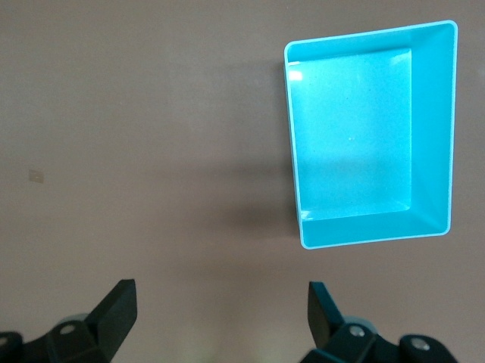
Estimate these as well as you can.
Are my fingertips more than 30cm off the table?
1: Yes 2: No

1

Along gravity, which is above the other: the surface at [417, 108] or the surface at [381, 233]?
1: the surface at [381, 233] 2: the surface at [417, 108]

1

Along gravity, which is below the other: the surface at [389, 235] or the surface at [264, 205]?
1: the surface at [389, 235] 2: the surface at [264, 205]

2

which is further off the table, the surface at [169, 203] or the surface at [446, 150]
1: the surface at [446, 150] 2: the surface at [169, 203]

1

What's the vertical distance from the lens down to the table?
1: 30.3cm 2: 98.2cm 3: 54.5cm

3

